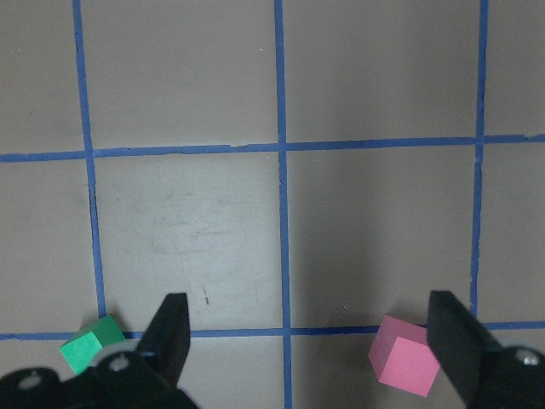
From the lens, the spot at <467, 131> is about 18.8 in away.
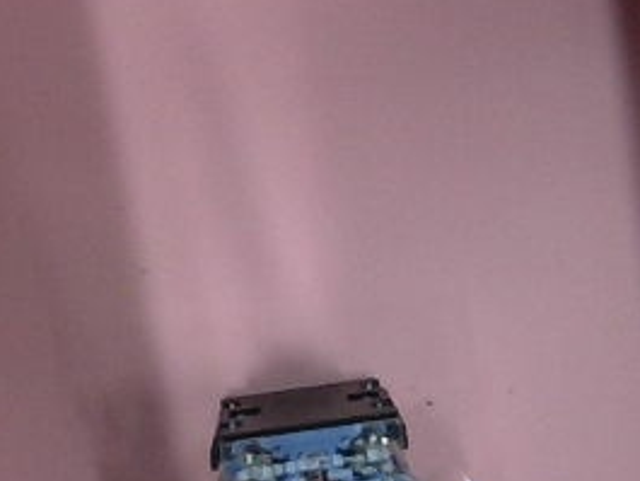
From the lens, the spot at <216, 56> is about 8.4 in away.
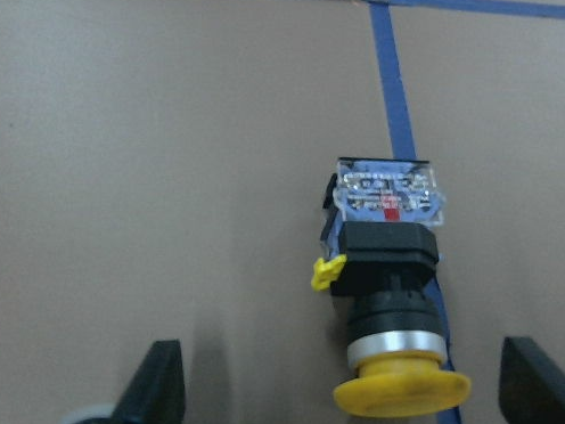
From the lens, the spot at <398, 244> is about 6.3 in away.
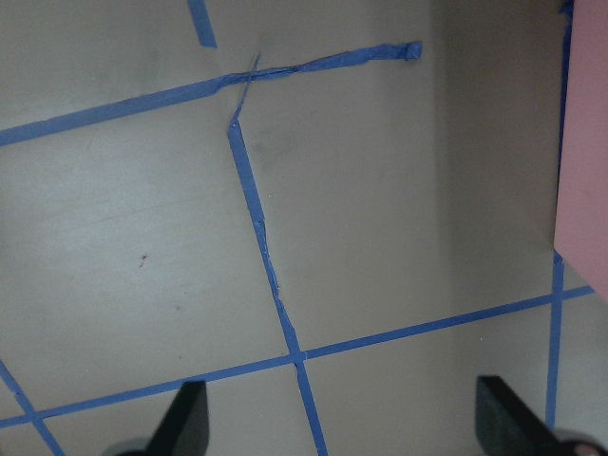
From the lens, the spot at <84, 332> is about 14.2 in away.
